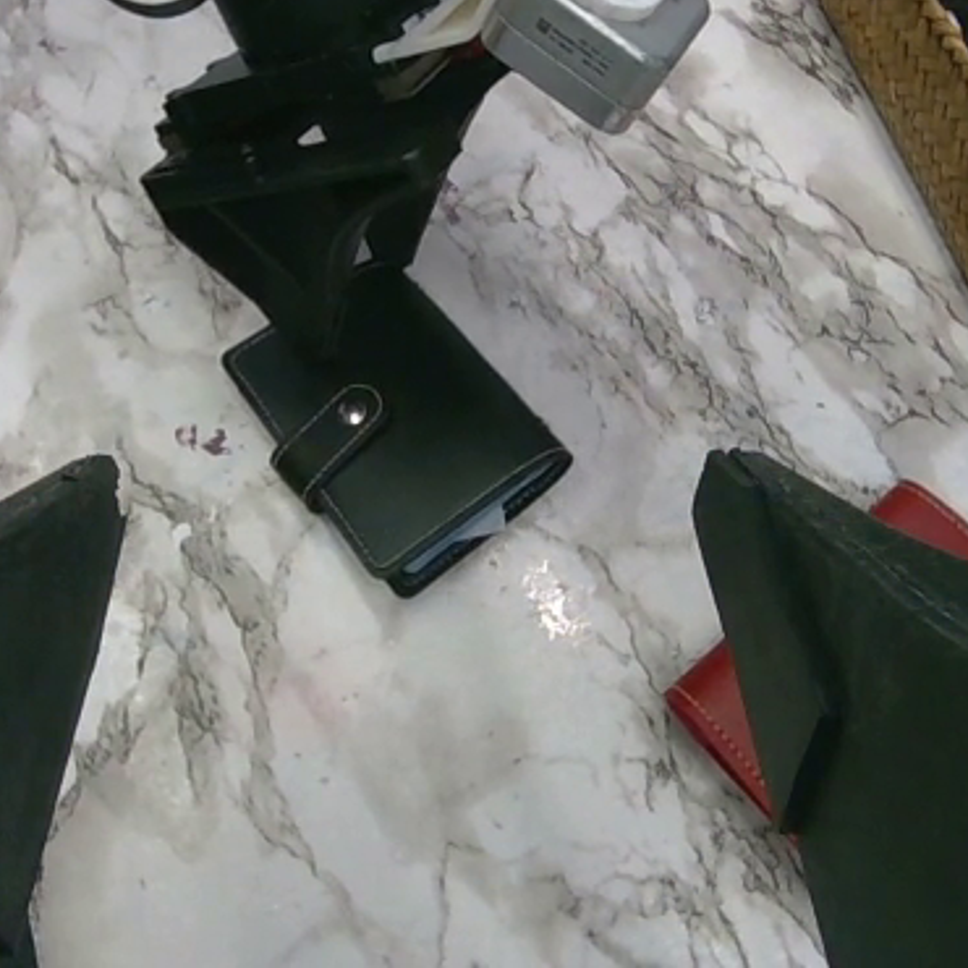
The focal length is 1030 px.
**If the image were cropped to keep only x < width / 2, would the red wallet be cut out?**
Yes

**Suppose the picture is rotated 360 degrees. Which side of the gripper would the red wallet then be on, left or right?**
Right

